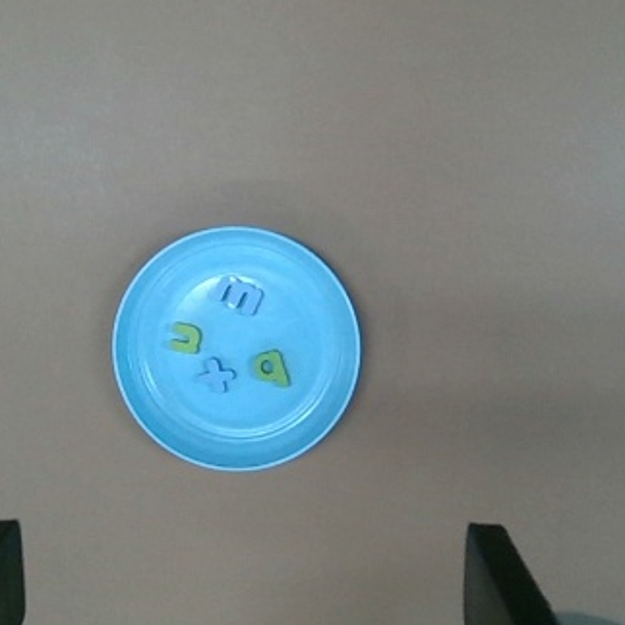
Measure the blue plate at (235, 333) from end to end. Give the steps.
Actual size ≈ 19.9 cm
Edges: (113, 348), (358, 348)
Apparent size = 358 − 113 = 245 px
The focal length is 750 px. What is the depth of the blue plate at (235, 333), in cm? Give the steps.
Depth = focal length × actual size / apparent size = 750 × 19.9 / 245 = 60.9 cm
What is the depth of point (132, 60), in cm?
61.1
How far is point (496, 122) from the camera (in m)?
0.611
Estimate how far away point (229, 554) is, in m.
0.643
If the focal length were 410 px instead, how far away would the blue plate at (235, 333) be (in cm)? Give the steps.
Depth = focal length × actual size / apparent size = 410 × 19.9 / 245 = 33.3 cm
